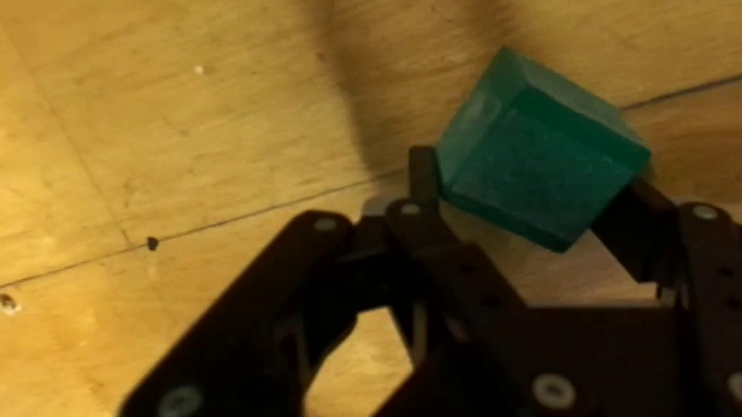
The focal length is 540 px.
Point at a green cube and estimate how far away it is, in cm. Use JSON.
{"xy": [543, 153], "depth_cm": 13.8}
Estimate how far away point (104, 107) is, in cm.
20.0
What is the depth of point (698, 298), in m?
0.09
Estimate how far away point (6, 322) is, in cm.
24.7
